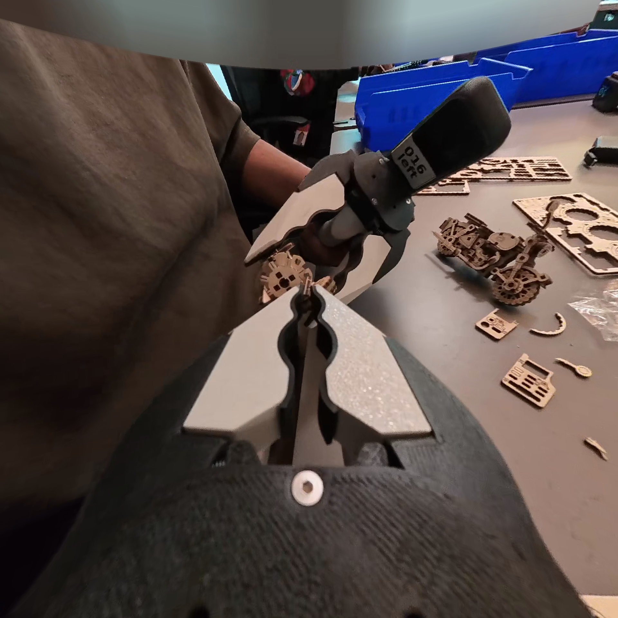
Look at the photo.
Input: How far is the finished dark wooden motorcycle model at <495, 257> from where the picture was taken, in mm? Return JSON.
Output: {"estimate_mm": 250}
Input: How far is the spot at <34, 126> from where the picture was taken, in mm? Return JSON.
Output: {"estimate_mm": 118}
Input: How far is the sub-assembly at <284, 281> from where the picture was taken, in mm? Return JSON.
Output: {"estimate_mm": 159}
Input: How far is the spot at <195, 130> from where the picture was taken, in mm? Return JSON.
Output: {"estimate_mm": 243}
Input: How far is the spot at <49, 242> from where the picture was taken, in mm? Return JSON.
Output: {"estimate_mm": 122}
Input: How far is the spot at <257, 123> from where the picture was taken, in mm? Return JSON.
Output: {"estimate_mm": 994}
